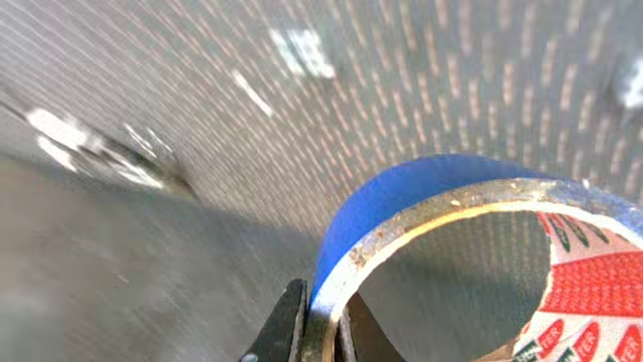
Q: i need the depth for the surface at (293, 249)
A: 35.5 cm
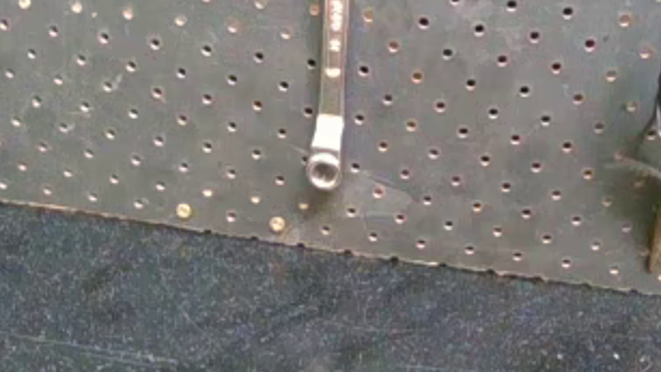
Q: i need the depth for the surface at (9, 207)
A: 40.8 cm
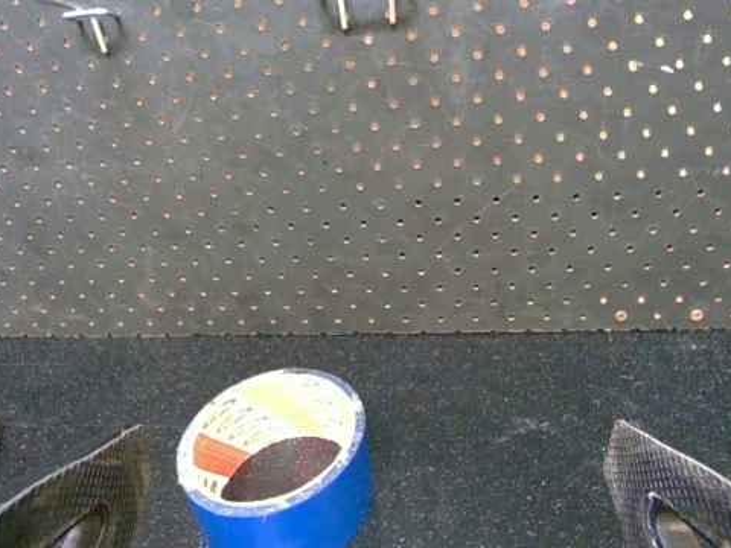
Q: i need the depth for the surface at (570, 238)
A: 32.7 cm
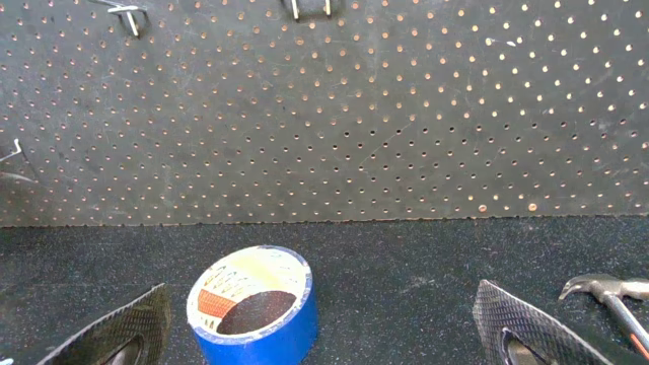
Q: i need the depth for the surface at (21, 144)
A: 37.5 cm
